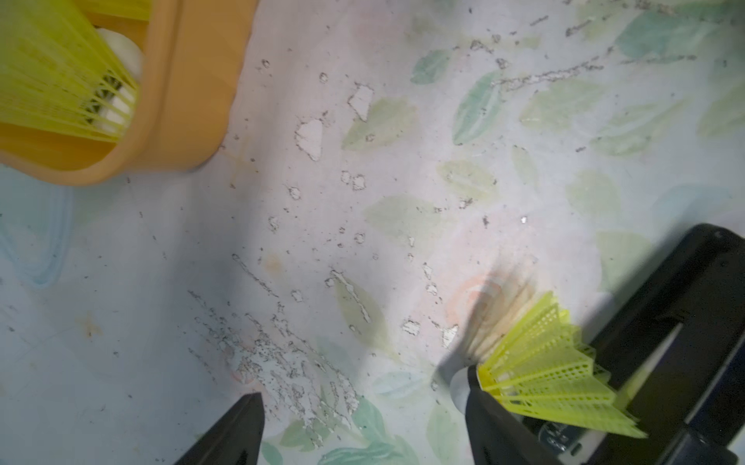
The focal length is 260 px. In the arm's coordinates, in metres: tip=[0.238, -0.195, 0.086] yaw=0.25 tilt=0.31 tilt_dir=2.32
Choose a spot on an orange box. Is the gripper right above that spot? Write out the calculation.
Orange box: at (192, 41)
Spot straight below the gripper: (382, 305)
Error right in the picture ~ -0.075 m
Error up in the picture ~ 0.126 m
Picture right, in the arm's axes = (cos(yaw), sin(yaw)) = (cos(0.25), sin(0.25)) = (0.969, 0.247)
Picture up, in the arm's axes = (-sin(yaw), cos(yaw)) = (-0.247, 0.969)
Move = error right * picture right + error up * picture up = -0.075 * (0.969, 0.247) + 0.126 * (-0.247, 0.969) = (-0.104, 0.104) m
Goal = tip + move = (0.238, -0.195) + (-0.104, 0.104) = (0.134, -0.091) m
Length of the move = sqrt((-0.104)**2 + 0.104**2) = 0.147 m
Lined up (within 0.02 m)? 0.147 >= 0.02, so no
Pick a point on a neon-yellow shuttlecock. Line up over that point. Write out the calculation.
Neon-yellow shuttlecock: at (68, 89)
Spot straight below the gripper: (382, 305)
Error right in the picture ~ -0.140 m
Error up in the picture ~ 0.112 m
Picture right, in the arm's axes = (cos(yaw), sin(yaw)) = (cos(0.25), sin(0.25)) = (0.969, 0.247)
Picture up, in the arm's axes = (-sin(yaw), cos(yaw)) = (-0.247, 0.969)
Move = error right * picture right + error up * picture up = -0.140 * (0.969, 0.247) + 0.112 * (-0.247, 0.969) = (-0.163, 0.074) m
Goal = tip + move = (0.238, -0.195) + (-0.163, 0.074) = (0.075, -0.121) m
Length of the move = sqrt((-0.163)**2 + 0.074**2) = 0.179 m
Lined up before moving (within 0.02 m)? 0.179 >= 0.02, so no
